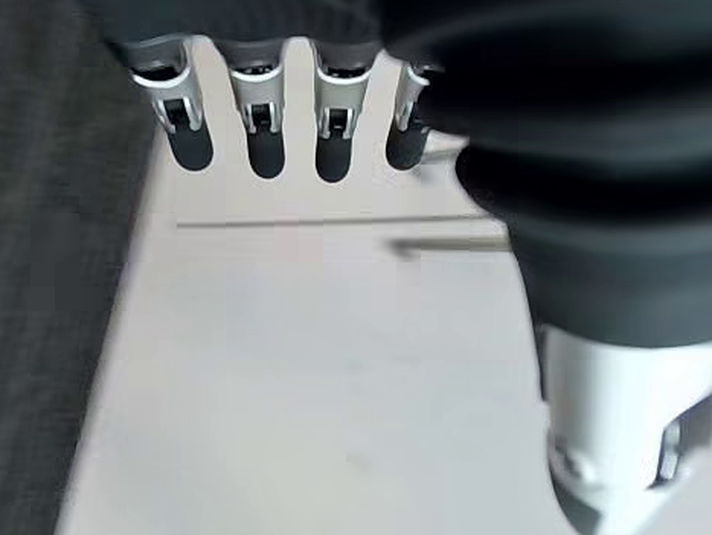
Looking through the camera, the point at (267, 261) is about 44.8 cm away.
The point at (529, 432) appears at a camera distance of 26.1 cm.
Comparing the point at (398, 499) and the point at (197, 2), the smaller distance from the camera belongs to the point at (197, 2).
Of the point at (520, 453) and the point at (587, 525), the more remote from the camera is the point at (520, 453).
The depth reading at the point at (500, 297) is 29.0 cm.
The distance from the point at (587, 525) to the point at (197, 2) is 10.8 cm.
